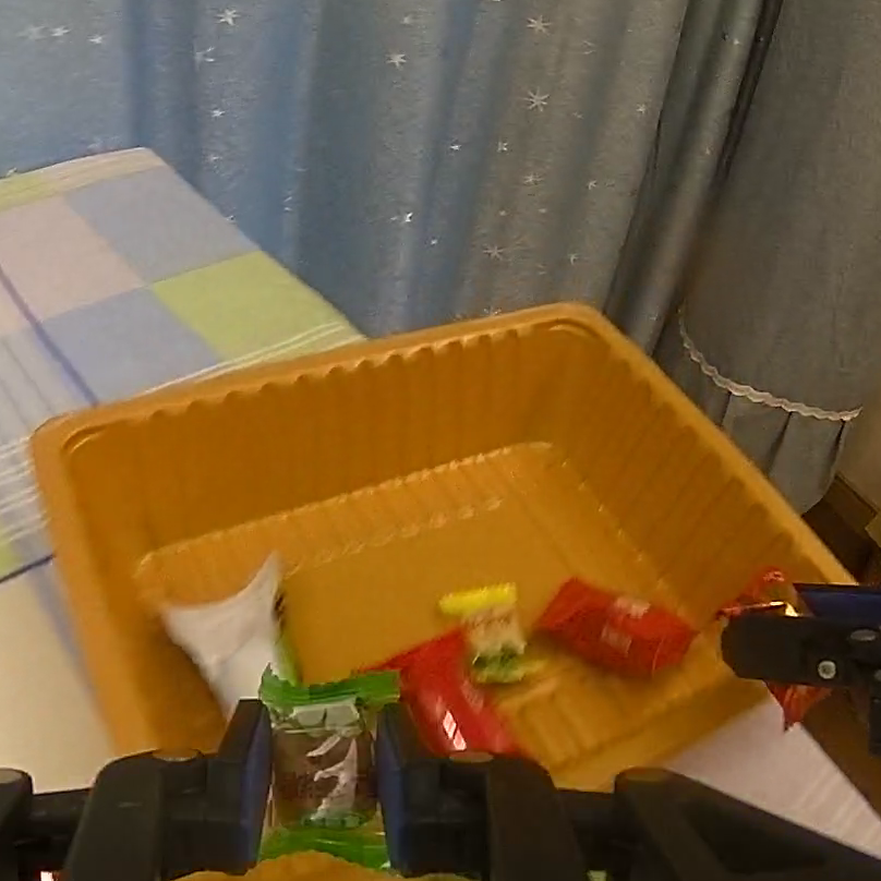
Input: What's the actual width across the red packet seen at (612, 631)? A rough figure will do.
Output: 3 centimetres
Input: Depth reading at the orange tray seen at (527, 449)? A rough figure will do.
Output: 40 centimetres
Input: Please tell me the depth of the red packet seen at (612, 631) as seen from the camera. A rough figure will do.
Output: 30 centimetres
